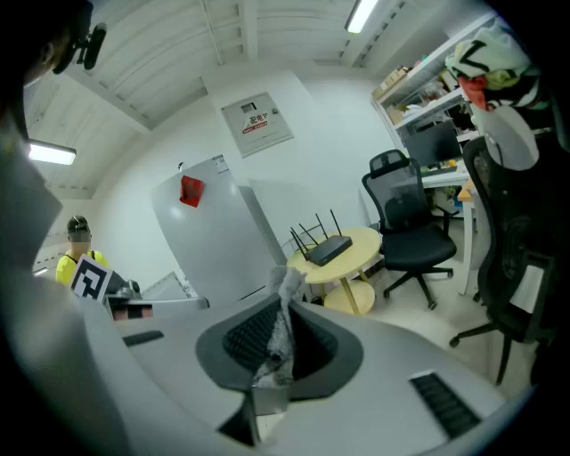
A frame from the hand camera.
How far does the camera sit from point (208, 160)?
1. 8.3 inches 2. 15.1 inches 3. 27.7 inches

3.

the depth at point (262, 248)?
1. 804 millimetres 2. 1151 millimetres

1.

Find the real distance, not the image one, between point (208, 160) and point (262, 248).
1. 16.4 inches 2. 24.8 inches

2.

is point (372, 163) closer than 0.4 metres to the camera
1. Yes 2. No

2.

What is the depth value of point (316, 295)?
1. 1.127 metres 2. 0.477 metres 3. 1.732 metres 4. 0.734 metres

1.

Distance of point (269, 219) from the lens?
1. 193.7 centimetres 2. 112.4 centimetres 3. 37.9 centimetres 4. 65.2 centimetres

2.

